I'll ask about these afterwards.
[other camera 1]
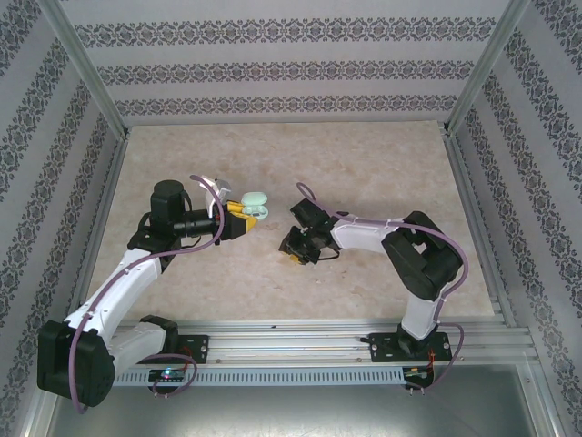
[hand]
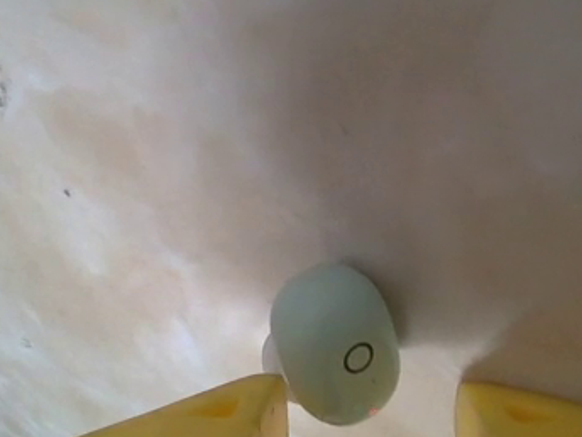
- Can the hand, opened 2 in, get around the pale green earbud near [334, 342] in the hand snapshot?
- yes
